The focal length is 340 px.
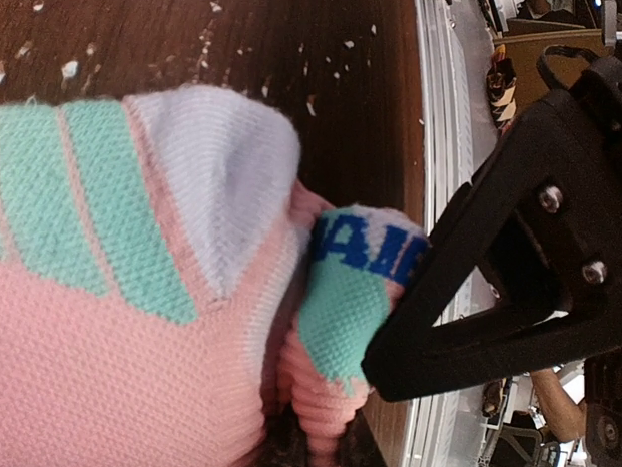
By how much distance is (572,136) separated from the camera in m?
0.06

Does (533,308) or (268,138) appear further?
(533,308)

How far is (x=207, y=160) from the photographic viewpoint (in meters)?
0.06

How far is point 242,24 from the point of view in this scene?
0.08m

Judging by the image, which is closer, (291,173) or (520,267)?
(291,173)

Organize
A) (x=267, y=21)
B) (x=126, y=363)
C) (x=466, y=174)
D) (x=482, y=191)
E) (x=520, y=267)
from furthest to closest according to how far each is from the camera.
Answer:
(x=466, y=174) > (x=520, y=267) > (x=267, y=21) > (x=482, y=191) > (x=126, y=363)

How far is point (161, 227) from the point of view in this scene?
55 millimetres

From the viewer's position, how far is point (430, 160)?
203 millimetres

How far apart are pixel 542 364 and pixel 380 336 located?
0.136 feet

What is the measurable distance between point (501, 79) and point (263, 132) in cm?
48.2

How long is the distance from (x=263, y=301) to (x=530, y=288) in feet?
0.34

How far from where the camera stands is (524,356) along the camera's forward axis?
0.07 m

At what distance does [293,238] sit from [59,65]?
65 millimetres

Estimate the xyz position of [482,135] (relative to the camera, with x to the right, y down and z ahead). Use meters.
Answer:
(0.204, -0.118, 0.357)

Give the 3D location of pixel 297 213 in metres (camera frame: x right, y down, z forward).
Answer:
(-0.003, -0.005, 0.088)

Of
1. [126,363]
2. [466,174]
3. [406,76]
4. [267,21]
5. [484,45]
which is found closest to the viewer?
[126,363]

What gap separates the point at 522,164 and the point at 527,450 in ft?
8.58

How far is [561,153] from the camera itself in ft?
0.20

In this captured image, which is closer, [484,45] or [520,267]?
[520,267]

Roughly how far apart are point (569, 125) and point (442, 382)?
0.225 ft

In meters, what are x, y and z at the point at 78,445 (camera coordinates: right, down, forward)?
(-0.037, 0.033, 0.038)

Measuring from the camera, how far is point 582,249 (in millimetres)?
61

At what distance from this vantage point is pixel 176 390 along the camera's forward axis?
5.3 centimetres
